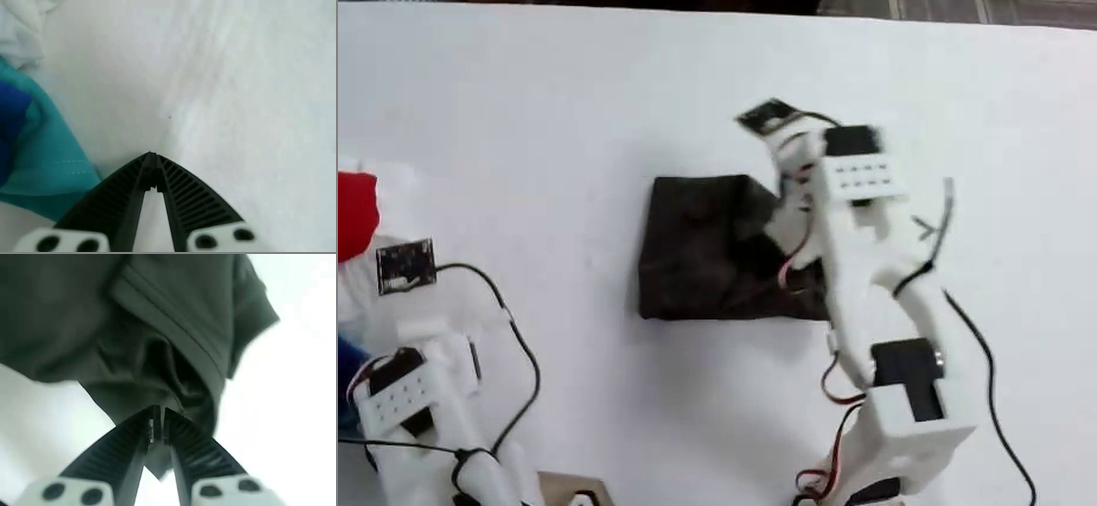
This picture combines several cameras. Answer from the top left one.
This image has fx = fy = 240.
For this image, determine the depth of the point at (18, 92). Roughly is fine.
About 0.12 m.
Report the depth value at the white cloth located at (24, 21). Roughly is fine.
About 0.10 m.
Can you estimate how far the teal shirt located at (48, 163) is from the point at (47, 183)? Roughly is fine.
About 0.01 m.
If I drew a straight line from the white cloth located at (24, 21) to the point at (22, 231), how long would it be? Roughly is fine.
About 0.12 m.
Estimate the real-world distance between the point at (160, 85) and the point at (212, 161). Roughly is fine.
About 0.05 m.
